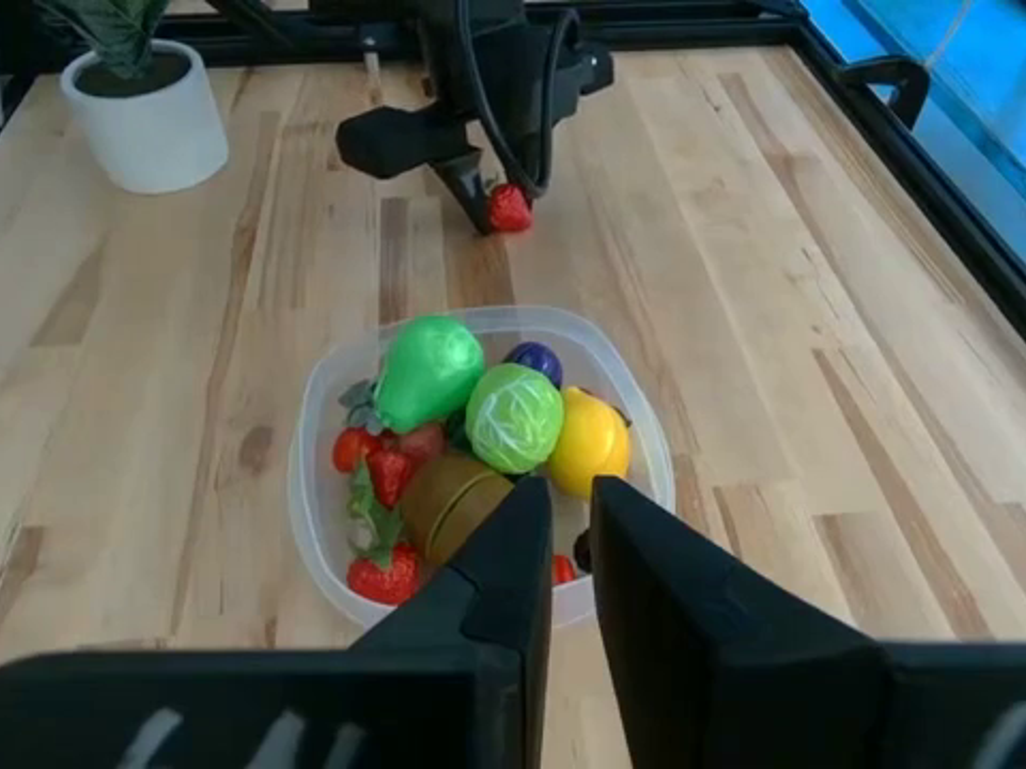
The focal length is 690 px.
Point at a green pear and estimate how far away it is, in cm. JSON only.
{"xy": [426, 370], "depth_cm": 34.4}
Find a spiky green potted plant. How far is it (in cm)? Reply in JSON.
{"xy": [144, 97], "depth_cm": 49.9}
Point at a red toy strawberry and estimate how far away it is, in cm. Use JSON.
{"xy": [505, 206], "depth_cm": 49.6}
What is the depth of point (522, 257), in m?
0.50
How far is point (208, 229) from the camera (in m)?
0.52
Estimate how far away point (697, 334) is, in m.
0.45
